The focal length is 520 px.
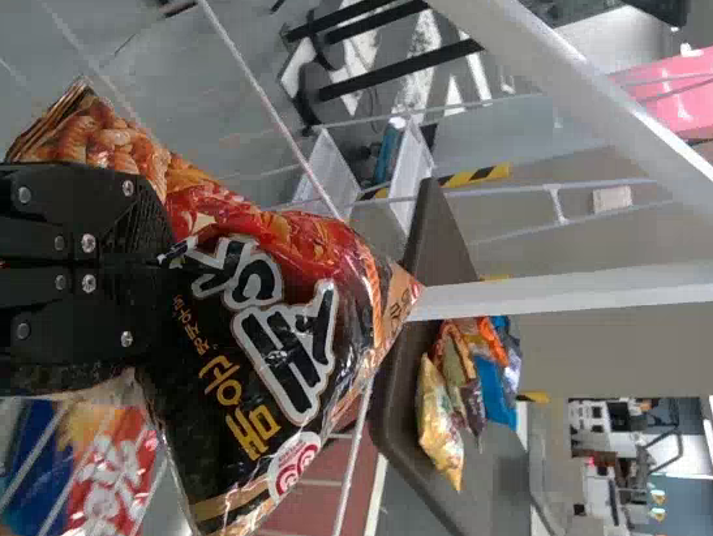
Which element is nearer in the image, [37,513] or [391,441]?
[37,513]

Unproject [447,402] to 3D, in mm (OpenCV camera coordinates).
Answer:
(187, 278, 1064)

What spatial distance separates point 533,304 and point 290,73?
212.3cm

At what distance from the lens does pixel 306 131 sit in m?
2.248

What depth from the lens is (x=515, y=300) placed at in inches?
11.16

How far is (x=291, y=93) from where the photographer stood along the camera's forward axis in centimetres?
217.7

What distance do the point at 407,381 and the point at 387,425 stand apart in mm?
112

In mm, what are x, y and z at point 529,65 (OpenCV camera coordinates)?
(64, -74, 187)

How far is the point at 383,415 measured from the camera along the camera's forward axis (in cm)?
94.3

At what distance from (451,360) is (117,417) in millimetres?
889

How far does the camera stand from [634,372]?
2010 mm

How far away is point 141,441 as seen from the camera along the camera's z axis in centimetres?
27.8

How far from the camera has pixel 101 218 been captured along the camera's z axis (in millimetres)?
135

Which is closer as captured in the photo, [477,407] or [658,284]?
[658,284]

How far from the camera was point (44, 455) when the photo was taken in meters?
0.243

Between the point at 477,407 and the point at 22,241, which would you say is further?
the point at 477,407

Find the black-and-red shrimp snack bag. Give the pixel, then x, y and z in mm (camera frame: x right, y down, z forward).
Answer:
(273, 316), at (-27, 16, 166)

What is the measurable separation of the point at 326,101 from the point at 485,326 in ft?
5.209
